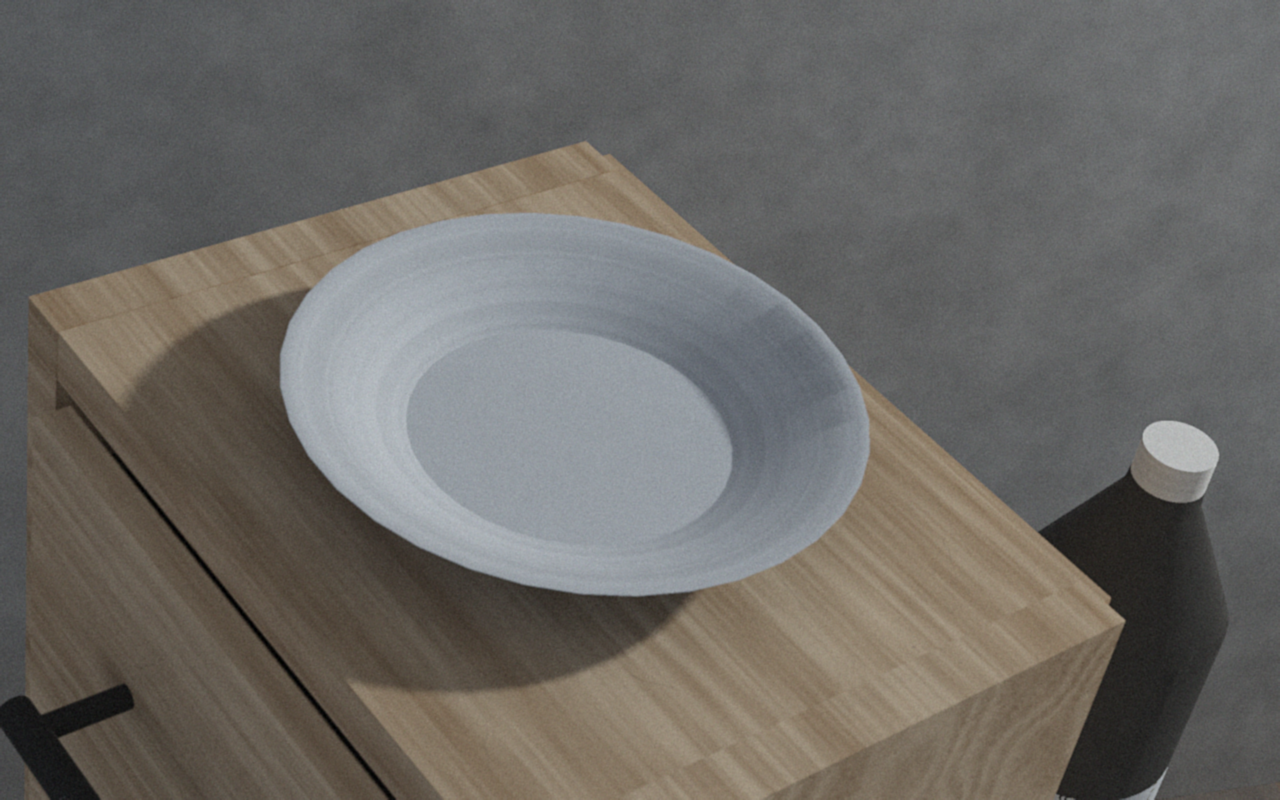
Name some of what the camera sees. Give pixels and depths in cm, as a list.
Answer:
- plate [574,404]: 69.3 cm

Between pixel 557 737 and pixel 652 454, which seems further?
pixel 652 454

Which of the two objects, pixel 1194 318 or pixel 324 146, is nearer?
pixel 324 146

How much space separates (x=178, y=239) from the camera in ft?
3.800

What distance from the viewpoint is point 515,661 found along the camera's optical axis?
616mm

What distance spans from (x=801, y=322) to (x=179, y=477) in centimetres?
18.7

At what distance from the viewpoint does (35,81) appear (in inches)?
42.50

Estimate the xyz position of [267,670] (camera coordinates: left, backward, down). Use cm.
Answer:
(9.6, -62.7, 7.0)

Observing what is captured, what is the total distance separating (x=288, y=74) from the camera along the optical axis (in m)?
1.117

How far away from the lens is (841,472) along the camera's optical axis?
2.182ft

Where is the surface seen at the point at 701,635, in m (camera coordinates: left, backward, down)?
(-0.016, -0.635, 0.061)

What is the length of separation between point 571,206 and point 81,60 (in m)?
0.389

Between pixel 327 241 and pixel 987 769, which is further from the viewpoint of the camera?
pixel 327 241

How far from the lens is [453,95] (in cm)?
115.2

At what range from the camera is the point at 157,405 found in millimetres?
669

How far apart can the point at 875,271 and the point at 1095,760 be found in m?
0.392

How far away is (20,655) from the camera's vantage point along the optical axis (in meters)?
1.303

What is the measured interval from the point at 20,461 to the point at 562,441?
2.000 ft
